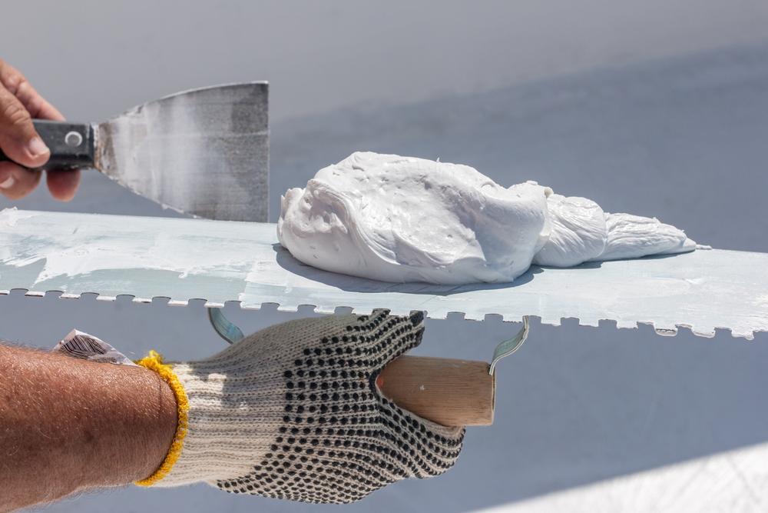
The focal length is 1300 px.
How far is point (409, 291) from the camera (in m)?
0.754
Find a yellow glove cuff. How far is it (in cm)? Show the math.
Location: (182, 414)
Edges: (157, 352), (168, 472)
Apparent span = √((168 - 157)² + (472 - 352)²) = 121 px
True span ≈ 6.7 cm
Distance from the camera = focal length × true span / apparent span = 1300 × 6.7 / 121 = 72.0 cm
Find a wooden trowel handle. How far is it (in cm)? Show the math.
Location: (441, 389)
Edges: (379, 375), (494, 400)
Apparent span = √((494 - 379)² + (400 - 375)²) = 118 px
True span ≈ 7.1 cm
Distance from the camera = focal length × true span / apparent span = 1300 × 7.1 / 118 = 78.2 cm
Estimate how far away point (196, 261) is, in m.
0.797
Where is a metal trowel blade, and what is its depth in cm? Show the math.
Location: (193, 151)
Edges: (95, 148), (267, 154)
Apparent span = √((267 - 95)² + (154 - 148)²) = 172 px
True span ≈ 12.9 cm
Distance from the camera = focal length × true span / apparent span = 1300 × 12.9 / 172 = 97.5 cm
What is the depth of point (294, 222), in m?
0.792
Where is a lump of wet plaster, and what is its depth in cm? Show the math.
Location: (452, 223)
Edges: (280, 214), (695, 244)
Apparent span = √((695 - 280)² + (244 - 214)²) = 416 px
True span ≈ 24.9 cm
Distance from the camera = focal length × true span / apparent span = 1300 × 24.9 / 416 = 77.8 cm
